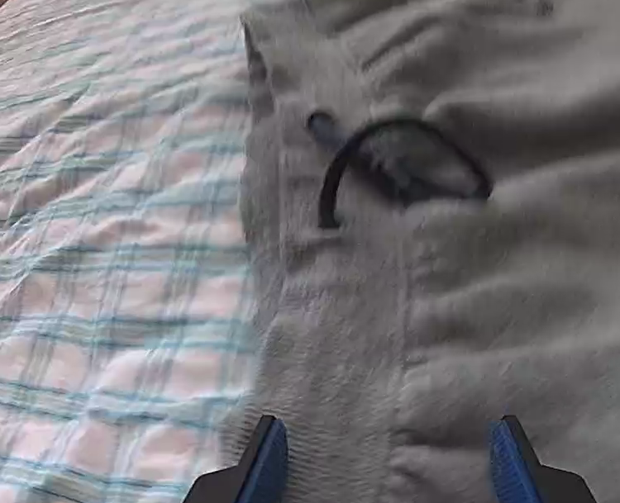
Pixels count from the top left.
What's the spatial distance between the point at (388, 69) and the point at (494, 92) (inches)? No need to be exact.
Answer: 2 inches.
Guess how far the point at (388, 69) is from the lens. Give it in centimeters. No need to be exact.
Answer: 22 centimeters.
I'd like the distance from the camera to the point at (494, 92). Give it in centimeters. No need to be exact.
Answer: 20 centimeters.
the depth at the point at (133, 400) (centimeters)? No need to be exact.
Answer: 17 centimeters.
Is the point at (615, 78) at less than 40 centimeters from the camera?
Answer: Yes.
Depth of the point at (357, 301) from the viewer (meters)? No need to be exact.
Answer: 0.16 meters.
